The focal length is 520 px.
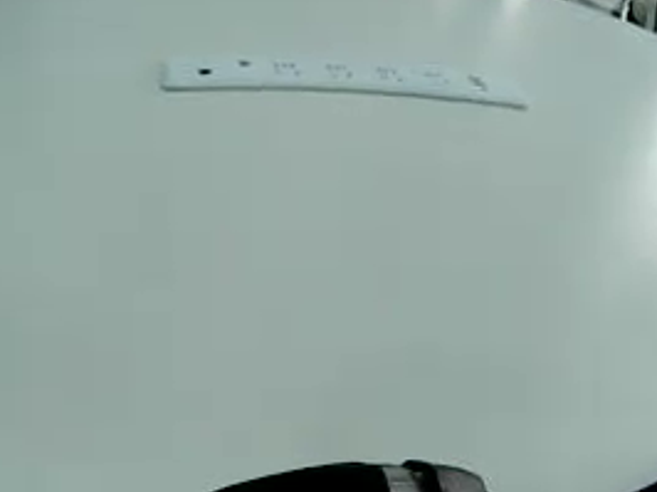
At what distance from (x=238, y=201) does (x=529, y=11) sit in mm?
581

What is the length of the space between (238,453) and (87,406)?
0.056 metres

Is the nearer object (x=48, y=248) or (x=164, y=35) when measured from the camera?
(x=48, y=248)

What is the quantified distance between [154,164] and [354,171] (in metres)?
0.106

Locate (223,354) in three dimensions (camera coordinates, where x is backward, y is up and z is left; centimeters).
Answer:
(-18.7, -3.9, 3.9)

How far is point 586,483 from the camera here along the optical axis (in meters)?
0.164

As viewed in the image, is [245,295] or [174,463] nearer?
[174,463]

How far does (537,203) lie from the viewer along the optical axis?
0.936 ft

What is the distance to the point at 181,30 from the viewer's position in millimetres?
396

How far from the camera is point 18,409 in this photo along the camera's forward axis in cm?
15.7

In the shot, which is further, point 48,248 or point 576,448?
point 48,248

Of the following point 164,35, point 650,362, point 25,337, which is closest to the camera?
point 25,337

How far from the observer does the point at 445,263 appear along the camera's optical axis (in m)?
0.238

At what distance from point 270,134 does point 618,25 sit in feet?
2.480

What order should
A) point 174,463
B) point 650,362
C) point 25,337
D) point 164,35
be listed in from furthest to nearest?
1. point 164,35
2. point 650,362
3. point 25,337
4. point 174,463

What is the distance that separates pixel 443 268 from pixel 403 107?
14.9 centimetres

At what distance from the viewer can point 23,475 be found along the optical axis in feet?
0.460

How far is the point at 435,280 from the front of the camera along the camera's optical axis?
22.9 cm

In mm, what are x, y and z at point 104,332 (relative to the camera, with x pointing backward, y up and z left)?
(-186, -32, 86)

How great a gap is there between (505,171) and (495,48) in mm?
231

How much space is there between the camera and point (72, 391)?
0.545 feet

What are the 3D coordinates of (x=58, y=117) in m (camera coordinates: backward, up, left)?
(-0.289, 0.082, 0.167)

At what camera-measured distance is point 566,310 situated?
0.227 m
